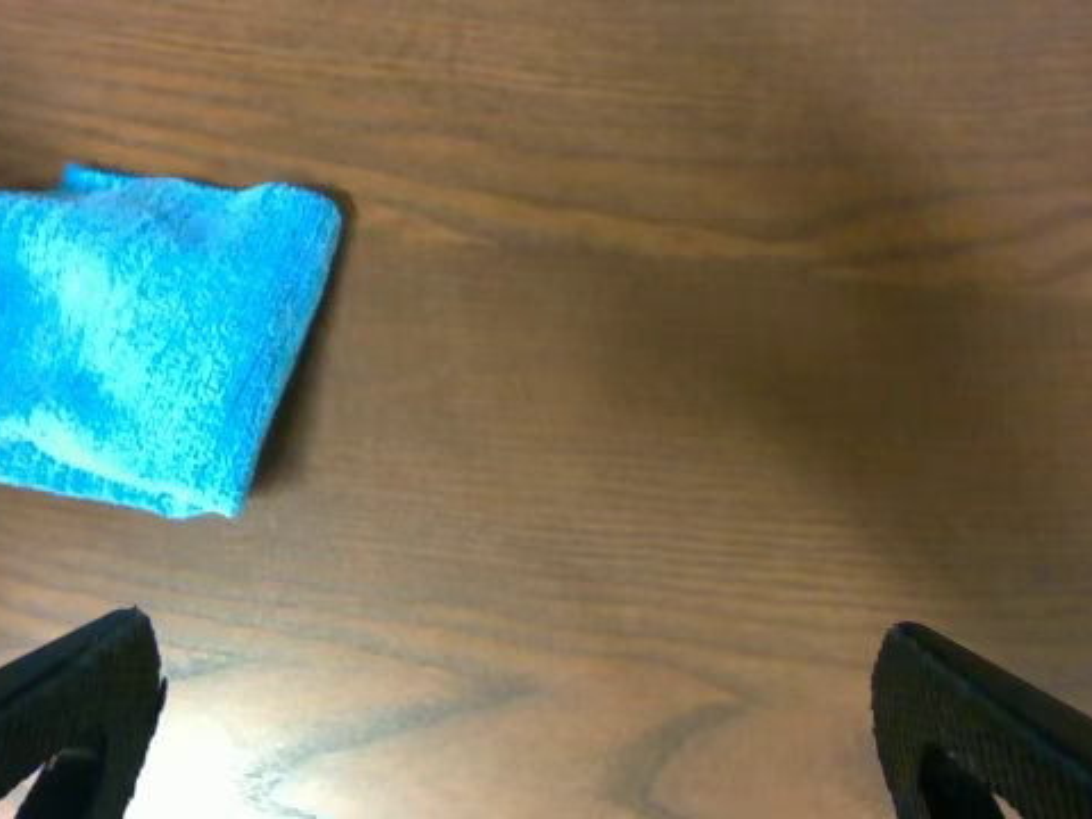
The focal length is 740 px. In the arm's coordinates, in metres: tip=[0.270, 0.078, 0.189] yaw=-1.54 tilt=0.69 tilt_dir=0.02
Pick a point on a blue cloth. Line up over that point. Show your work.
Blue cloth: pixel (103, 303)
Spot straight below the gripper: (502, 626)
Offset right in the image ≈ -0.149 m
Offset up in the image ≈ 0.113 m
Image right, in the arm's axes = (cos(yaw), sin(yaw)) = (cos(-1.54), sin(-1.54)) = (0.031, -1.000)
Image up, in the arm's axes = (-sin(yaw), cos(yaw)) = (1.000, 0.031)
Move = offset right × image right + offset up × image up = -0.149 × (0.031, -1.000) + 0.113 × (1.000, 0.031) = (0.108, 0.153) m
Goal = tip + move = (0.270, 0.078) + (0.108, 0.153) = (0.378, 0.231) m
Length of the move = √(0.108² + 0.153²) = 0.187 m
Lined up already (within 0.02 m)? 0.187 ≥ 0.02, so no
